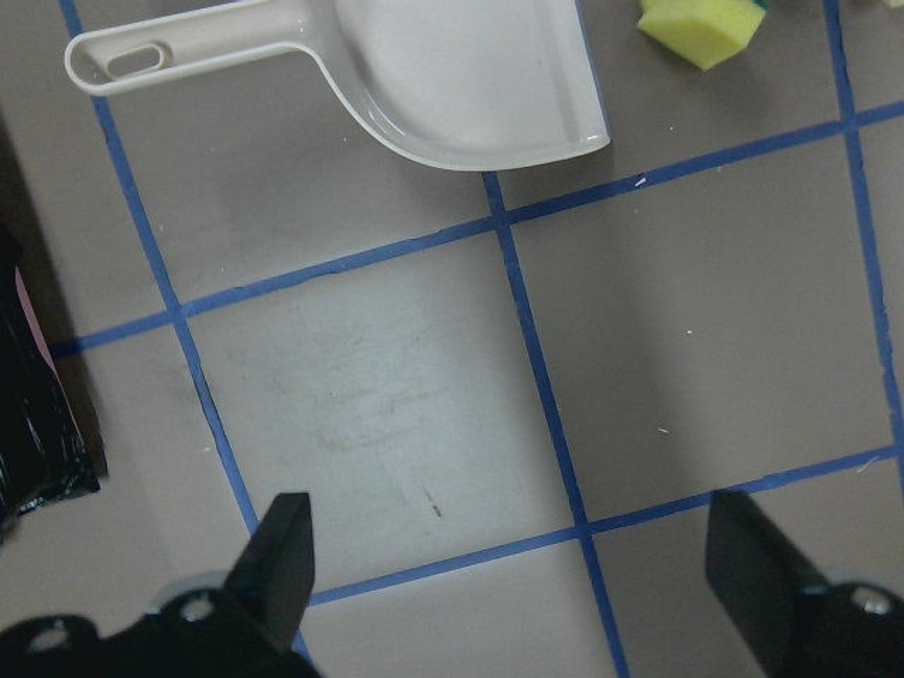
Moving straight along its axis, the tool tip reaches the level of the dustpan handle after 243 mm.
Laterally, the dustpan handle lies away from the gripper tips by 212 mm to the left.
